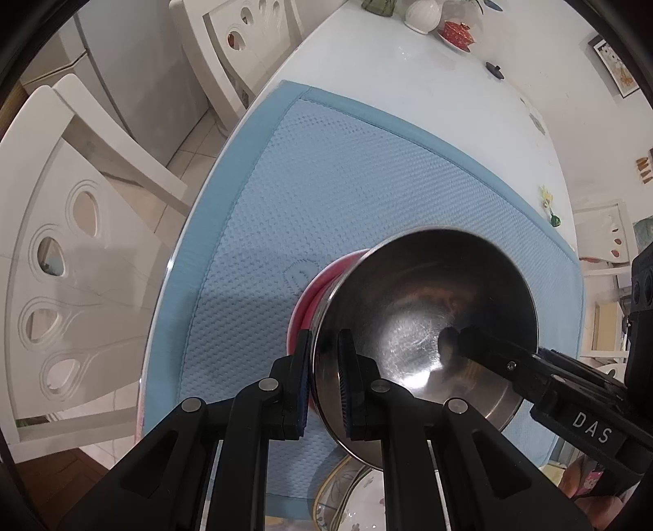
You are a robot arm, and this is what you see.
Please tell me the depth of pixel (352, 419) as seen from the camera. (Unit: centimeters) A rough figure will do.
6 cm
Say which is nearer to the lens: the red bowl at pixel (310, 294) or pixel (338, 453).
The red bowl at pixel (310, 294)
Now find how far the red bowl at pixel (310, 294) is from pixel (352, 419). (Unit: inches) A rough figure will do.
4 in
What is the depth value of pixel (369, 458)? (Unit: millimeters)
89 mm
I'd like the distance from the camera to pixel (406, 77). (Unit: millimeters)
327 mm
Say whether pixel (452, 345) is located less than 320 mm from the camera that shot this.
Yes
